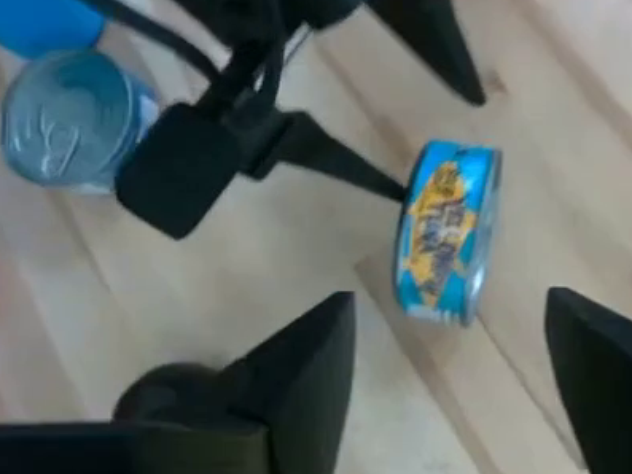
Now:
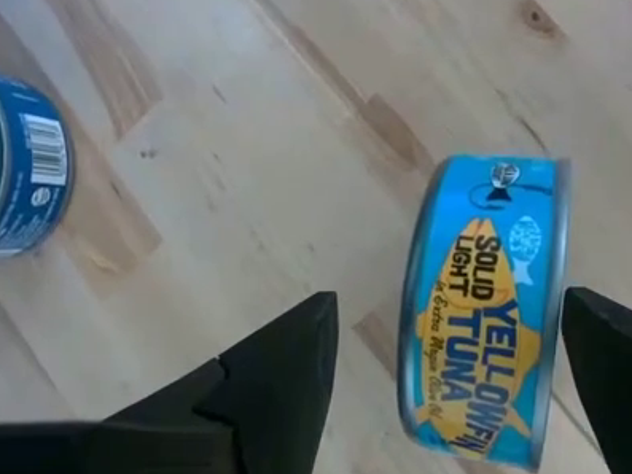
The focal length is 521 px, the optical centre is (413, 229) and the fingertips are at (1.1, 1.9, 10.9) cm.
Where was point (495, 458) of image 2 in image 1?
[443, 307]
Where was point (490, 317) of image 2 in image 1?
[450, 206]
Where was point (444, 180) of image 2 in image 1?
[428, 152]
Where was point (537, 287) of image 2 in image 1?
[476, 193]
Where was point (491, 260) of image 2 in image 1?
[453, 179]
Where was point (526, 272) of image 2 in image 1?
[471, 186]
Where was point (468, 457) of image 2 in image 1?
[428, 303]
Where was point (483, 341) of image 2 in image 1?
[445, 218]
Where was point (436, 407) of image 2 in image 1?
[416, 259]
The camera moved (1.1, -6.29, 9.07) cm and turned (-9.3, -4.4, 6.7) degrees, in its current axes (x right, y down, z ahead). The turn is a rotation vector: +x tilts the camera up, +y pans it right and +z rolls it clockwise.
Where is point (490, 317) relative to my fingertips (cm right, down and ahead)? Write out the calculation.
Match in image 1: (450, 206)
Lens distortion: small
Corrected for the turn = (450, 206) rotated by (9.3, 4.4, -6.7) degrees = (484, 113)
Parallax in y = 113 - 317 = -204 px
Pixels from centre = 113 - 229 = -116 px
Depth = (focal length * move down - pixels from centre * move ahead) / parallax = (521 * (-6.29) - (-116) * 9.07) / (-204) = (-3277.09 - (-1052.12)) / (-204) = -2224.97 / (-204) = 10.9 cm
Right of the camera = (x - centre x) * depth / focal length = (490 - 413) * 10.9 / 521 = 1.6 cm
Down from the camera = (y - centre y) * depth / focal length = (317 - 229) * 10.9 / 521 = 1.8 cm
From the fingertips = (right, down, depth) - fingertips = (1.6, 1.8, 10.9) - (1.1, 1.9, 10.9) = (0.5, -0.1, 0.0) cm
Between the fingers? yes
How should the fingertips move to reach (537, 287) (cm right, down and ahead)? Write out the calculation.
Match in image 1: (476, 193)
Lens distortion: small
Corrected for the turn = (476, 193) rotated by (9.3, 4.4, -6.7) degrees = (509, 96)
Parallax in y = 96 - 287 = -191 px
Pixels from centre = 96 - 229 = -133 px
Depth = (focal length * move down - pixels from centre * move ahead) / parallax = (521 * (-6.29) - (-133) * 9.07) / (-191) = (-3277.09 - (-1206.31)) / (-191) = -2070.78 / (-191) = 10.8 cm
Right of the camera = (x - centre x) * depth / focal length = (537 - 413) * 10.8 / 521 = 2.6 cm
Down from the camera = (y - centre y) * depth / focal length = (287 - 229) * 10.8 / 521 = 1.2 cm
From the fingertips = (right, down, depth) - fingertips = (2.6, 1.2, 10.8) - (1.1, 1.9, 10.9) = (1.5, -0.7, -0.1) cm
Between the fingers? yes
